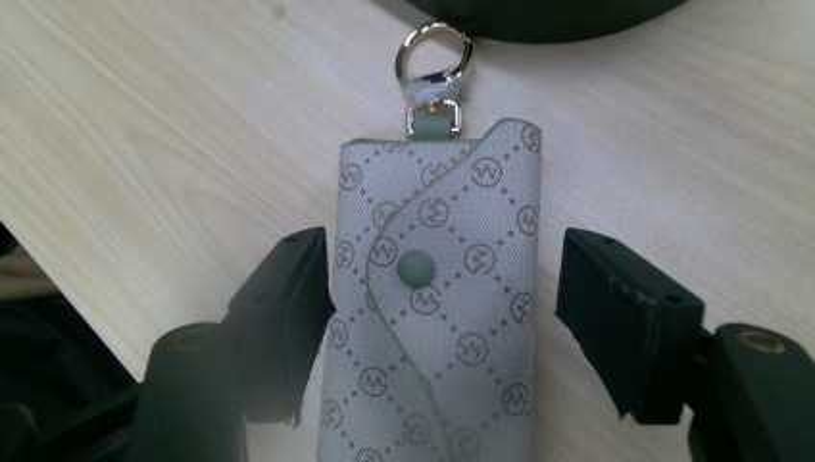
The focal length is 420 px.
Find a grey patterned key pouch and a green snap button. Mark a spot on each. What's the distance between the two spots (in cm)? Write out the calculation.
Grey patterned key pouch: at (429, 376), depth ≈ 11.2 cm
Green snap button: at (418, 264), depth ≈ 11.4 cm
Offset in the image plane ≈ 3.0 cm
Depth offset = 11.4 − 11.2 = 0.2 cm
Distance = √(offset in the image plane² + depth offset²) = √(3.0² + 0.2²) = 3.0 cm
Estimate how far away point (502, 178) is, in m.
0.12
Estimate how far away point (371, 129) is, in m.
0.15
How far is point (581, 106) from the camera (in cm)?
13.7
